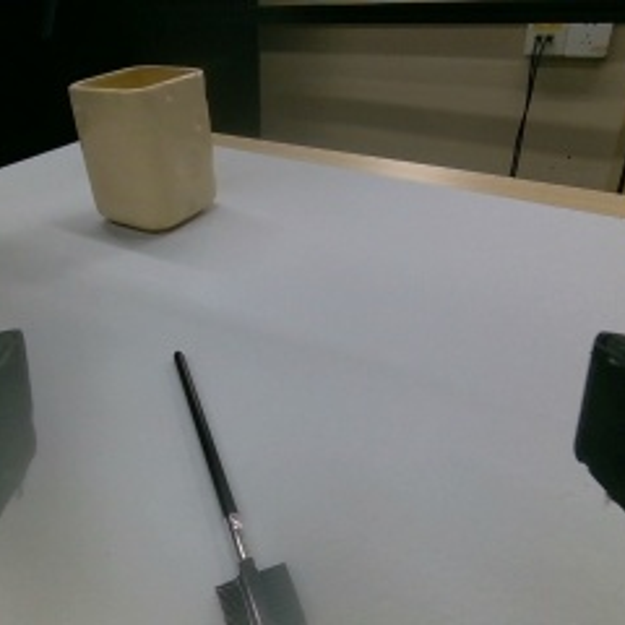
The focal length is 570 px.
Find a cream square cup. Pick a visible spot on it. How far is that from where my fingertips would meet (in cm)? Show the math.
Where the fingertips would meet: pixel (296, 344), depth ≈ 11.2 cm
Cream square cup: pixel (139, 105), depth ≈ 38.9 cm
Forward = object depth - fingertip depth = 38.9 - 11.2 = 27.7 cm
Right of the fingertips ≈ -8.6 cm
Down from the fingertips ≈ -14.8 cm
Distance = √(forward² + right² + down²) = √(27.7² + (-8.6)² + (-14.8)²) = 32.6 cm
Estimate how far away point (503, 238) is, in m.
0.39
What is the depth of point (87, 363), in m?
0.31
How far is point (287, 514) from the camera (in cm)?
21.7
